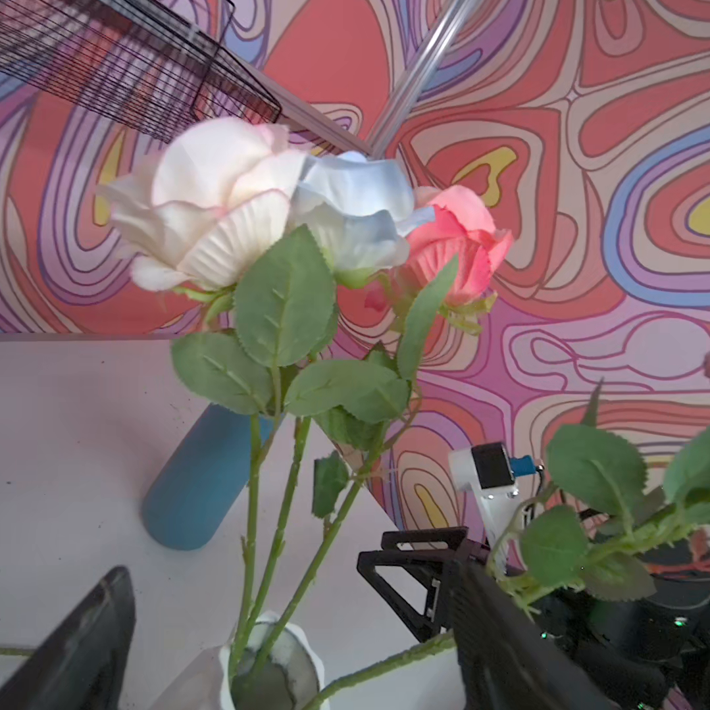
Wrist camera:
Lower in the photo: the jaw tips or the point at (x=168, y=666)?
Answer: The point at (x=168, y=666) is lower in the photo.
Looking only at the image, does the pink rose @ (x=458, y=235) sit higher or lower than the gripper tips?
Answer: The pink rose @ (x=458, y=235) is higher in the image.
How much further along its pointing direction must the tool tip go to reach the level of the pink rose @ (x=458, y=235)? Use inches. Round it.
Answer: It's 6in.
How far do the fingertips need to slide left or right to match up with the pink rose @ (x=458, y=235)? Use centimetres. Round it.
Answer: It comes to 8cm to the right.
